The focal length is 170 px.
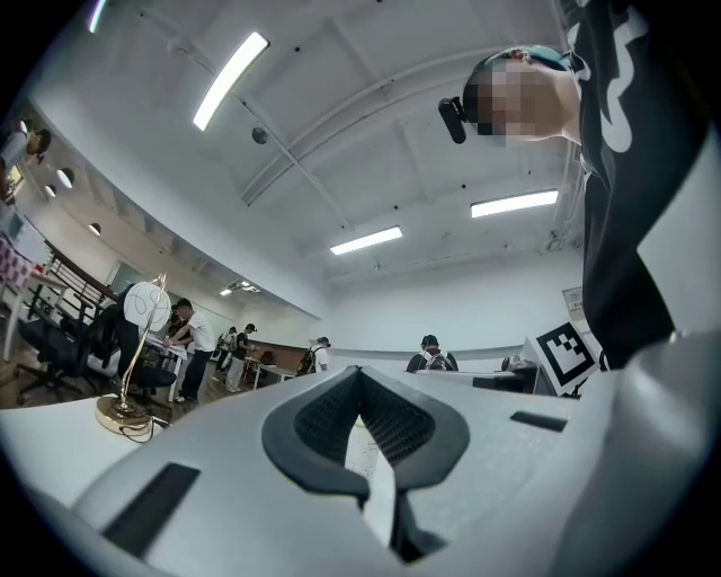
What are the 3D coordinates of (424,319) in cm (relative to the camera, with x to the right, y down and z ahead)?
(119.8, 60.2, 295.8)

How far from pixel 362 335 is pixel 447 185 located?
302.3cm

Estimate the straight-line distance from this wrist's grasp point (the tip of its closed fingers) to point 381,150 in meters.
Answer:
2.448

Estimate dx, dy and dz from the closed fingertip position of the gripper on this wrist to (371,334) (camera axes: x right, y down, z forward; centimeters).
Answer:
(24.5, 90.4, 322.4)

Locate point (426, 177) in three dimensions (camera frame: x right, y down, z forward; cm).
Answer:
(88.0, -142.1, 189.7)

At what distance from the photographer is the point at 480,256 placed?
9.129ft

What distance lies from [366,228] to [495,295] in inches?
100.35

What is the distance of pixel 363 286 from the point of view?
12.850 feet

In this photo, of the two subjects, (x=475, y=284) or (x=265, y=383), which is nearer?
(x=475, y=284)

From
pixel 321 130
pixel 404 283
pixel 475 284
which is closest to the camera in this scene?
pixel 321 130

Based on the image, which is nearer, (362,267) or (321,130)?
(321,130)

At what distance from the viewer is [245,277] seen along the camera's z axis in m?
2.493

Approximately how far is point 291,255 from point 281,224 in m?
0.656

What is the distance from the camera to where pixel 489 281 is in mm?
2606

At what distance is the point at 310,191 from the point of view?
94.31 inches

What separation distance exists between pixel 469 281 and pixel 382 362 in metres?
2.227

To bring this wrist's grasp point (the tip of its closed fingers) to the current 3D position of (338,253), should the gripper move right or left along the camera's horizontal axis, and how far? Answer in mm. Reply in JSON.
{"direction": "left", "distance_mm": 330}

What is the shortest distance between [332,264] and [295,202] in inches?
65.38

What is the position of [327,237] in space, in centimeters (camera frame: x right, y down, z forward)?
(-61.3, -97.0, 321.6)

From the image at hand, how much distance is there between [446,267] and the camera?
3.138 m

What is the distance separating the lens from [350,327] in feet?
11.851

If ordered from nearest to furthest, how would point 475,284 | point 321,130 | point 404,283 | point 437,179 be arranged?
point 321,130
point 437,179
point 475,284
point 404,283

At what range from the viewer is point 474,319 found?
2517 millimetres

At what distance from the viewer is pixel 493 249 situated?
2513 millimetres

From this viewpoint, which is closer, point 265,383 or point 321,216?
point 321,216

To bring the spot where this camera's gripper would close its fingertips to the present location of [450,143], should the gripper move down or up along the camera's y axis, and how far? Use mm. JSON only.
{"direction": "up", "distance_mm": 1773}

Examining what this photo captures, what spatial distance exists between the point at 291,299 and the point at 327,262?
3.955 feet
